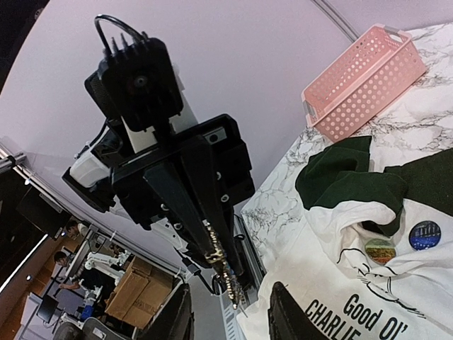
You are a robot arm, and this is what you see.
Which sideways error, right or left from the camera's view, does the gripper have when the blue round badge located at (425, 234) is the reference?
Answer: left
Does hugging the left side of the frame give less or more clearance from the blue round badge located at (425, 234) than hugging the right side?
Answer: more
